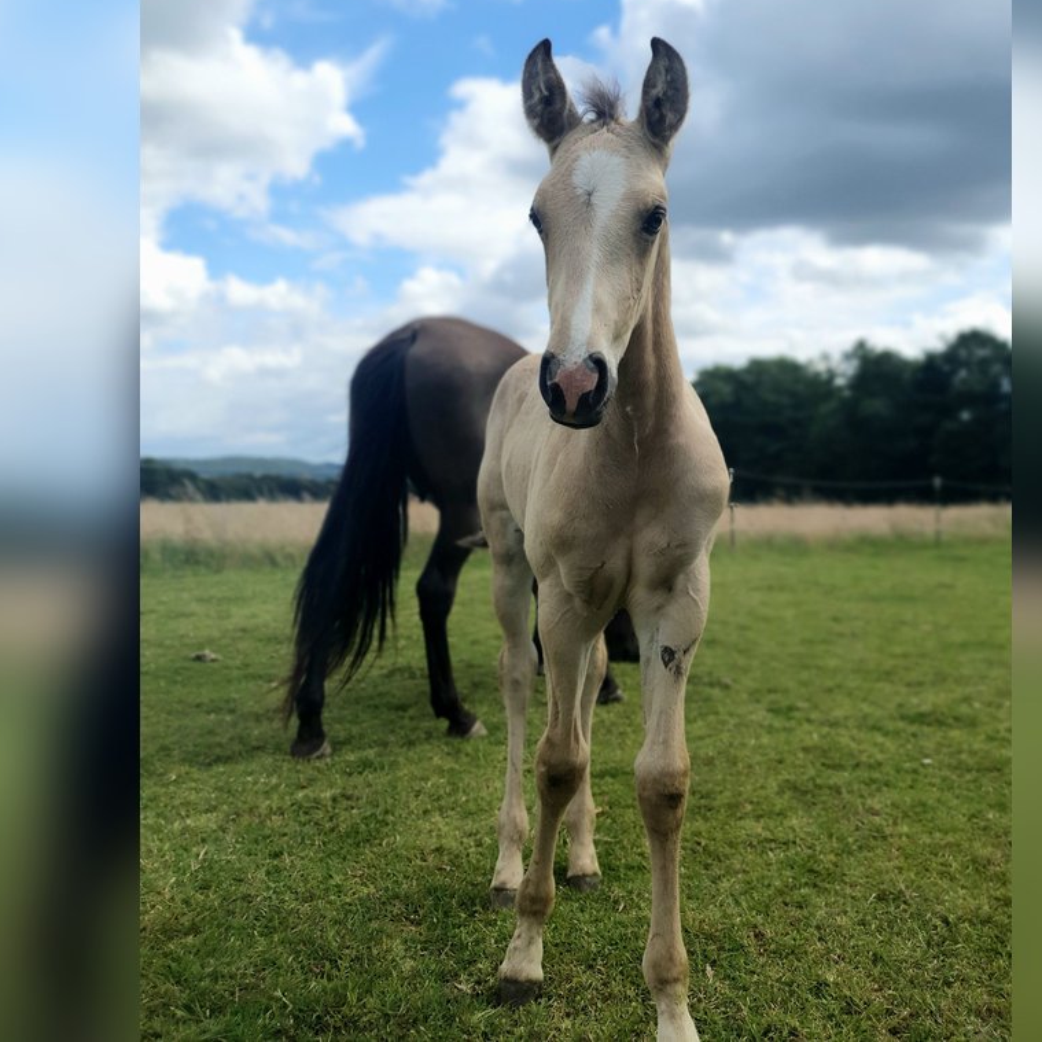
The estimated depth of the brown horse at (372, 512) from the camera is 332 centimeters.
